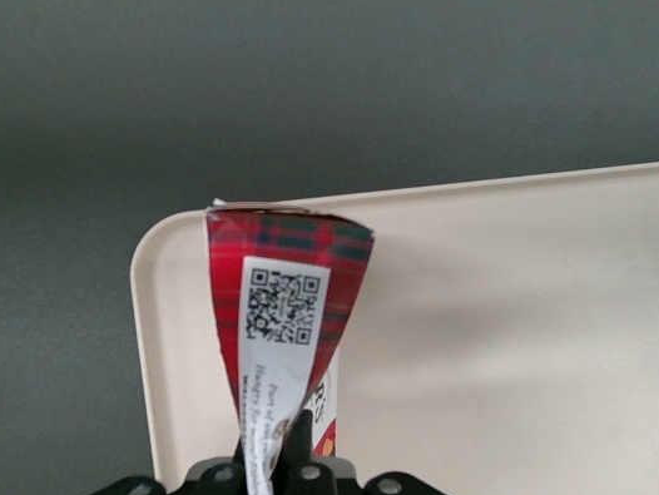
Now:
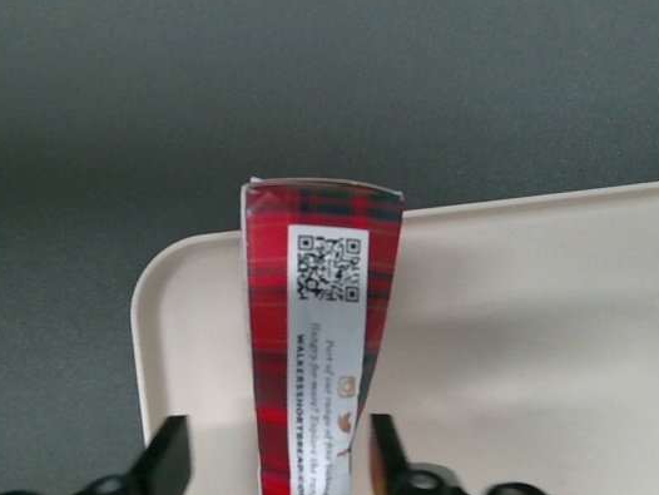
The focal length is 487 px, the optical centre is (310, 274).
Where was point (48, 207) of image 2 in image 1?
[59, 187]
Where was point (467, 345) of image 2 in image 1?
[407, 304]
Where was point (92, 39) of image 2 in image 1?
[94, 43]
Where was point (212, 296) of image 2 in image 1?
[197, 262]
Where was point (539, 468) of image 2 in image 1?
[462, 403]
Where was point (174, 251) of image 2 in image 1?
[164, 226]
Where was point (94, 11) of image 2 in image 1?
[96, 19]
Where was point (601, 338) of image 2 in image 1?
[516, 300]
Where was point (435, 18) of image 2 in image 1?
[386, 30]
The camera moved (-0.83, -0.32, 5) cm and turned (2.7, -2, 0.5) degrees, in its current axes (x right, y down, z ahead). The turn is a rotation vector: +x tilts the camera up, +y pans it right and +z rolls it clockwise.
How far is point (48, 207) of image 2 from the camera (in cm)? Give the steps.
Match in image 1: (59, 187)
Lens distortion: small
Corrected for the turn = (59, 187) rotated by (-2.7, 2, -0.5) degrees = (81, 214)
Disparity in x = 81 - 48 = 33 px
Pixels from centre = 81 - 310 = -229 px
Depth = (focal length * move right - pixels from centre * move ahead) / disparity = (487 * (-0.83) - (-229) * 5) / 33 = (-404.21 - (-1145)) / 33 = 740.79 / 33 = 22.4 cm
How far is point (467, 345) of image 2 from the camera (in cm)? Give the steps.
Match in image 1: (407, 304)
Lens distortion: small
Corrected for the turn = (407, 304) rotated by (-2.7, 2, -0.5) degrees = (426, 327)
Disparity in x = 426 - 467 = -41 px
Pixels from centre = 426 - 310 = 116 px
Depth = (focal length * move right - pixels from centre * move ahead) / disparity = (487 * (-0.83) - 116 * 5) / (-41) = (-404.21 - 580) / (-41) = -984.21 / (-41) = 24.0 cm
